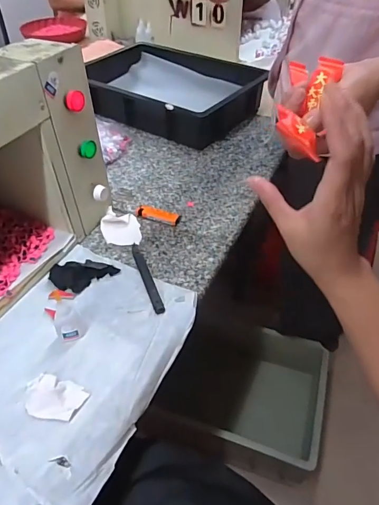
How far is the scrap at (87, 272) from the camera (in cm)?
57.4
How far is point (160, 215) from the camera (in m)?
0.682
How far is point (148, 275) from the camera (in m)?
0.577
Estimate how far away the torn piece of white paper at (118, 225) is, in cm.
66.0
